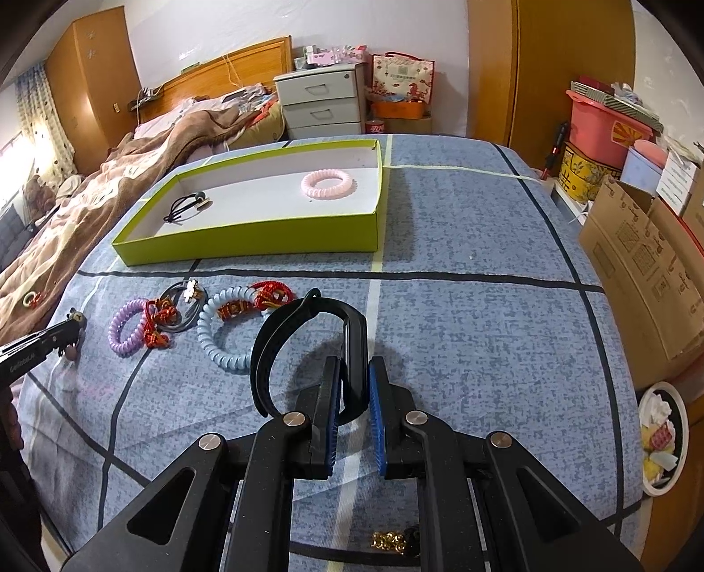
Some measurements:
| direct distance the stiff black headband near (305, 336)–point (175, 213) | 246 mm |
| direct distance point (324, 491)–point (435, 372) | 80 mm |
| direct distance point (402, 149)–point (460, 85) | 1521 mm |
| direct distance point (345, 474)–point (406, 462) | 59 mm |
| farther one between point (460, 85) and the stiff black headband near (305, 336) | Point (460, 85) |
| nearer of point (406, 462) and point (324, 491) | Point (406, 462) |
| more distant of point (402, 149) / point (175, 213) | Point (402, 149) |
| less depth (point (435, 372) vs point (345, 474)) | Point (345, 474) |
